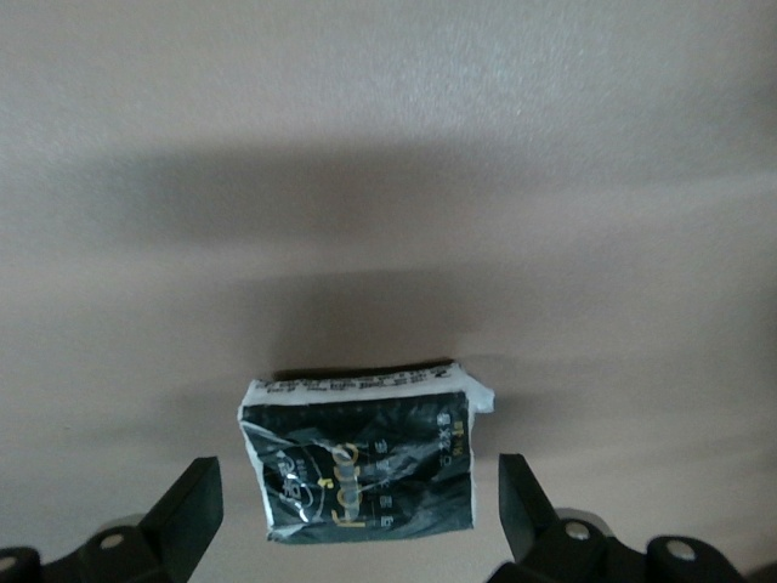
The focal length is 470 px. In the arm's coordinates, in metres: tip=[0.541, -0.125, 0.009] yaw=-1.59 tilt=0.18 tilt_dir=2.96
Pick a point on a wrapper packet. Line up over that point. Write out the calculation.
Wrapper packet: pixel (361, 468)
Going straight down, the gripper lands at: (360, 464)
Gap right in the picture ≈ 0.002 m
Gap up in the picture ≈ 0.009 m
Picture right, in the arm's axes = (cos(yaw), sin(yaw)) = (cos(-1.59), sin(-1.59)) = (-0.019, -1.000)
Picture up, in the arm's axes = (-sin(yaw), cos(yaw)) = (1.000, -0.019)
Move = gap right × picture right + gap up × picture up = 0.002 × (-0.019, -1.000) + 0.009 × (1.000, -0.019) = (0.009, -0.002) m
Target = tip + move = (0.541, -0.125) + (0.009, -0.002) = (0.550, -0.127) m
Length of the move = √(0.009² + (-0.002)²) = 0.009 m
Lined up already (within 0.02 m)? 0.009 < 0.02, so yes
